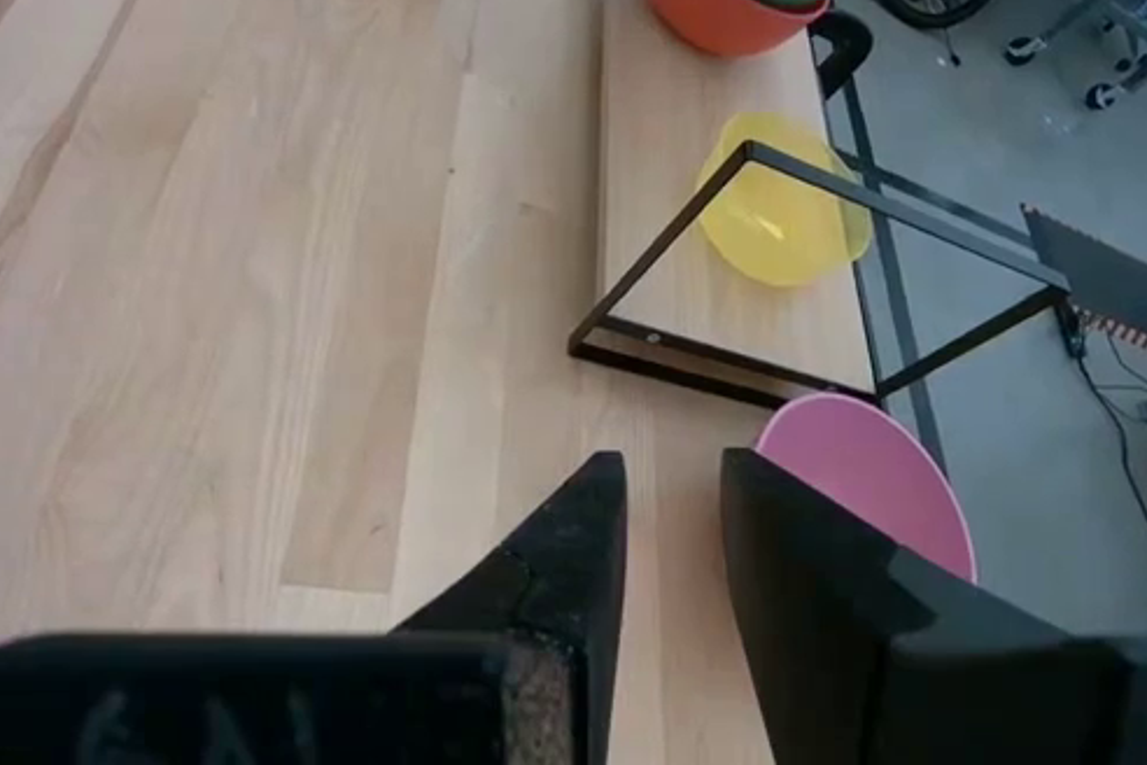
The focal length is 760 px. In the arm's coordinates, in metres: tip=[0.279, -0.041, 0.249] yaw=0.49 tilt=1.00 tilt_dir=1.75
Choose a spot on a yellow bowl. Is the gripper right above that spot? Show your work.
Yellow bowl: at (782, 232)
Going straight down, the gripper lands at: (344, 702)
Gap right in the picture ~ 0.228 m
Gap up in the picture ~ 0.299 m
Picture right, in the arm's axes = (cos(yaw), sin(yaw)) = (cos(0.49), sin(0.49)) = (0.882, 0.471)
Picture up, in the arm's axes = (-sin(yaw), cos(yaw)) = (-0.471, 0.882)
Move = gap right * picture right + gap up * picture up = 0.228 * (0.882, 0.471) + 0.299 * (-0.471, 0.882) = (0.060, 0.371) m
New position = tip + move = (0.279, -0.041) + (0.060, 0.371) = (0.339, 0.330) m
Length of the move = sqrt(0.060**2 + 0.371**2) = 0.376 m
Lined up (within 0.02 m)? 0.376 >= 0.02, so no
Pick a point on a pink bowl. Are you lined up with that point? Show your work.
Pink bowl: at (833, 439)
Going straight down, the gripper lands at: (344, 702)
Gap right in the picture ~ 0.239 m
Gap up in the picture ~ 0.147 m
Picture right, in the arm's axes = (cos(yaw), sin(yaw)) = (cos(0.49), sin(0.49)) = (0.882, 0.471)
Picture up, in the arm's axes = (-sin(yaw), cos(yaw)) = (-0.471, 0.882)
Move = gap right * picture right + gap up * picture up = 0.239 * (0.882, 0.471) + 0.147 * (-0.471, 0.882) = (0.142, 0.242) m
New position = tip + move = (0.279, -0.041) + (0.142, 0.242) = (0.421, 0.201) m
Length of the move = sqrt(0.142**2 + 0.242**2) = 0.281 m
Lined up (within 0.02 m)? 0.281 >= 0.02, so no
